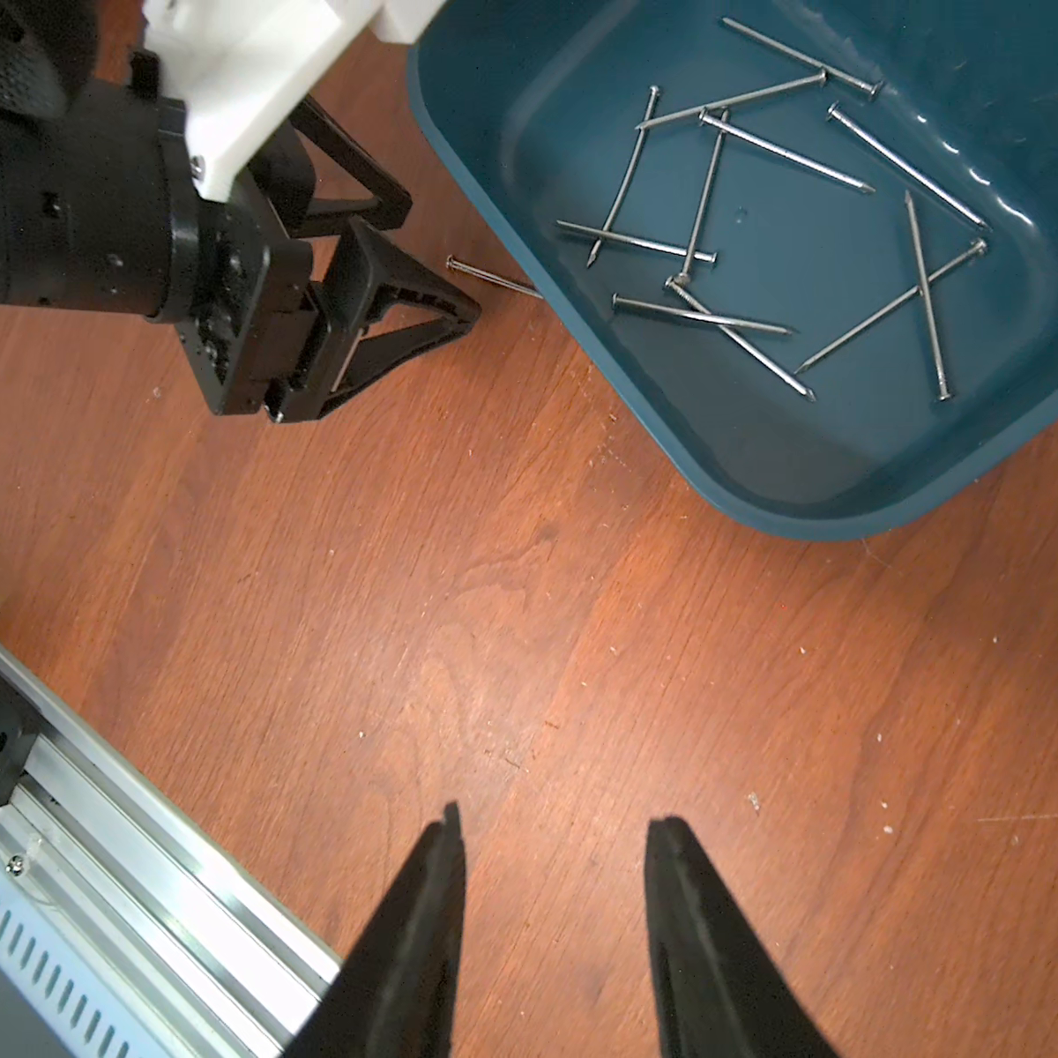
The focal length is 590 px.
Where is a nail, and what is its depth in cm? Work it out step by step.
Pixel: (708, 119)
Endpoints: (700, 121), (866, 193)
Span in the image = √((866 - 700)² + (193 - 121)²) = 181 px
Actual span ≈ 7.3 cm
Depth = focal length · actual span / span in the image = 590 · 7.3 / 181 = 23.8 cm
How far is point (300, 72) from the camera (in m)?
0.147
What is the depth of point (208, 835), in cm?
29.5
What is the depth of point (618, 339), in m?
0.250
